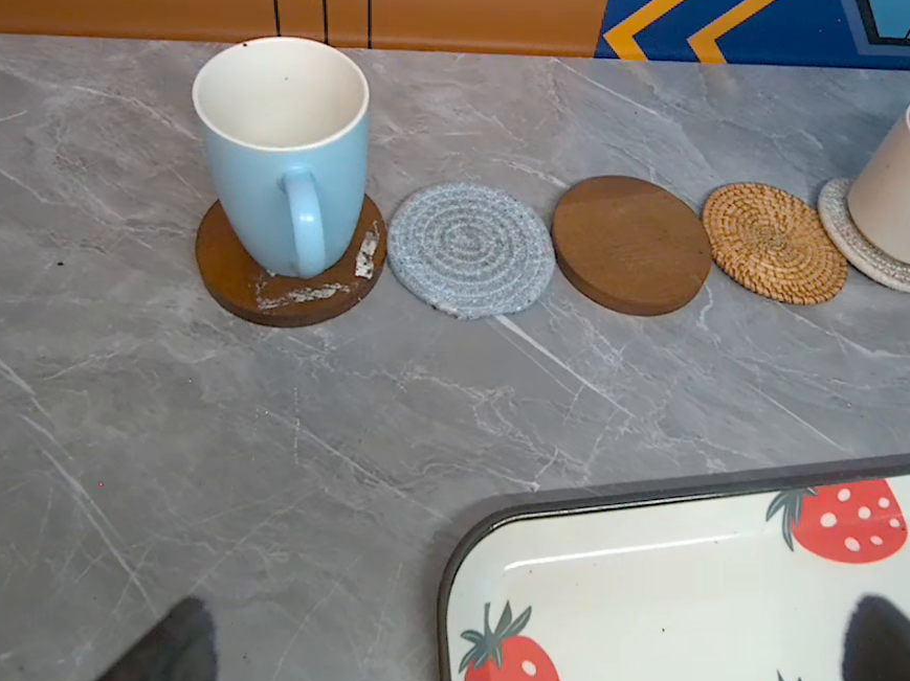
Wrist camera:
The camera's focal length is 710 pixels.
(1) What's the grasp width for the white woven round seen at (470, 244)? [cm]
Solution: 10.5 cm
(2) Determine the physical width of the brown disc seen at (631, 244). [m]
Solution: 0.108 m
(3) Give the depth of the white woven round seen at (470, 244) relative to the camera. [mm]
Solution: 452 mm
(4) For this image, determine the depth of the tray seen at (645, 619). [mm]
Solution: 329 mm
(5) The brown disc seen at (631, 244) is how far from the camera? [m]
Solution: 0.470 m
